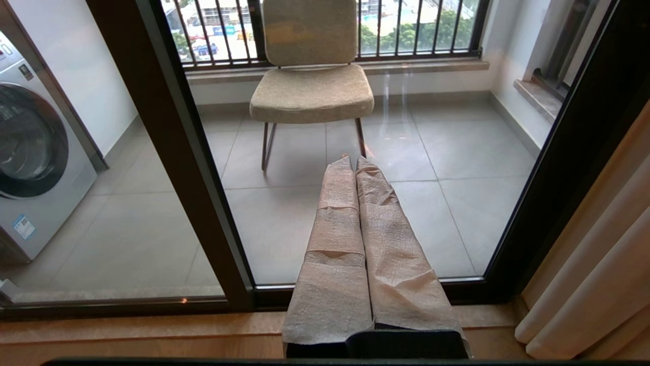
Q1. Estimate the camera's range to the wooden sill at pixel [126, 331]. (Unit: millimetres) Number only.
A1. 1139

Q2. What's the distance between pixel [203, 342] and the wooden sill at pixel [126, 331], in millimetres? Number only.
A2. 275

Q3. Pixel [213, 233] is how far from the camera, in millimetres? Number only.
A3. 909

